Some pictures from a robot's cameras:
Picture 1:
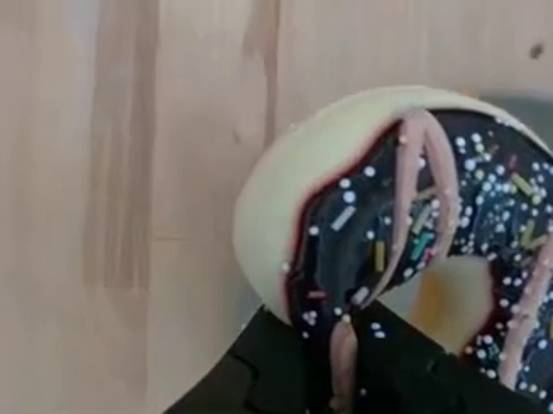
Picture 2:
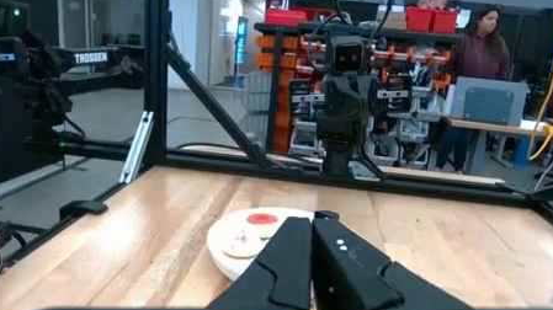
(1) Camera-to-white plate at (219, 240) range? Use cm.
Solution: 47.4 centimetres
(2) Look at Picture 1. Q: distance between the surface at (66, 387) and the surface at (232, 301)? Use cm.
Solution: 7.5 centimetres
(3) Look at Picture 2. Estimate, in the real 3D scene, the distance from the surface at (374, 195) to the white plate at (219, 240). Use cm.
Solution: 35.1 centimetres
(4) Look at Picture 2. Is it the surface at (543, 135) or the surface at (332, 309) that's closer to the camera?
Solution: the surface at (332, 309)
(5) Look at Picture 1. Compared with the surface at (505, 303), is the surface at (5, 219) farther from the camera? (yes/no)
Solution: yes
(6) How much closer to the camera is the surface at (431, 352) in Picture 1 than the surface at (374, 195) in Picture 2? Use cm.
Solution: 65.0 centimetres
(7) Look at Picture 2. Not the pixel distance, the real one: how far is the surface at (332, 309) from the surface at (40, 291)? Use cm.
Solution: 40.1 centimetres
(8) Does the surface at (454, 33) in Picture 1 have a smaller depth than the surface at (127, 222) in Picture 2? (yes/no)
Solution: yes
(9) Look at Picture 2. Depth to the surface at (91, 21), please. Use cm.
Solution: 435.6 centimetres
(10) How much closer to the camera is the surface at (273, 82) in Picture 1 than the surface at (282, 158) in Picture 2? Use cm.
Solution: 62.0 centimetres
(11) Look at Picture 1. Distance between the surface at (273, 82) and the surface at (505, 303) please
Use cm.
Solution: 13.7 centimetres
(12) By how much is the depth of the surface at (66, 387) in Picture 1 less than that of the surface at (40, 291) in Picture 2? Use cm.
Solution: 16.6 centimetres
